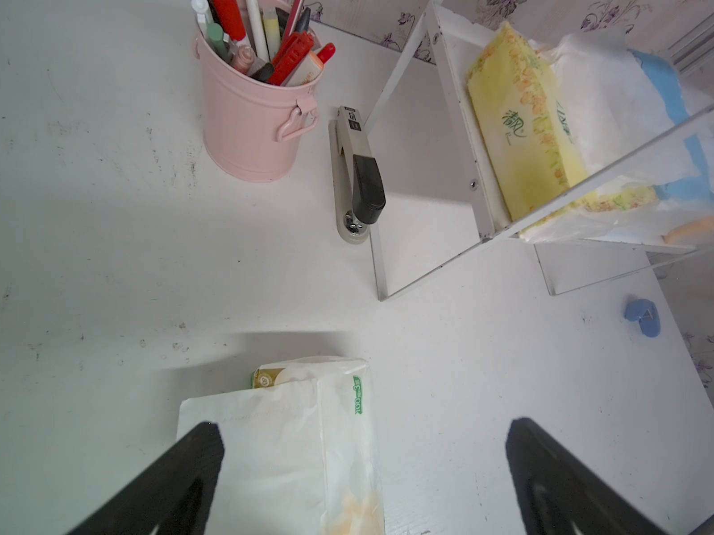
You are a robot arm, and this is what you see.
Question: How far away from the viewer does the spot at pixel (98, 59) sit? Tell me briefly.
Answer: 29.1 cm or so.

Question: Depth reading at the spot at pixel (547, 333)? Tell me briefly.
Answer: Its depth is about 40.6 cm.

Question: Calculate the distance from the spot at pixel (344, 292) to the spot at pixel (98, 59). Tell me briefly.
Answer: Roughly 31.3 cm.

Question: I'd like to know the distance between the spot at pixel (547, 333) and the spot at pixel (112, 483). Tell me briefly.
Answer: It comes to 47.1 cm.

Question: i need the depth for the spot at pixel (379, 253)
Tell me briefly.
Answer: The spot at pixel (379, 253) sits about 34.1 cm away.

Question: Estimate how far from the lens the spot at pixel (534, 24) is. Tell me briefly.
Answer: Looks like 51.7 cm.

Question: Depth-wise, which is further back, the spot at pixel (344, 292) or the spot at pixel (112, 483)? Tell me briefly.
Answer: the spot at pixel (344, 292)

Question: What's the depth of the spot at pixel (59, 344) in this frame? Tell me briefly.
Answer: The spot at pixel (59, 344) sits about 21.7 cm away.

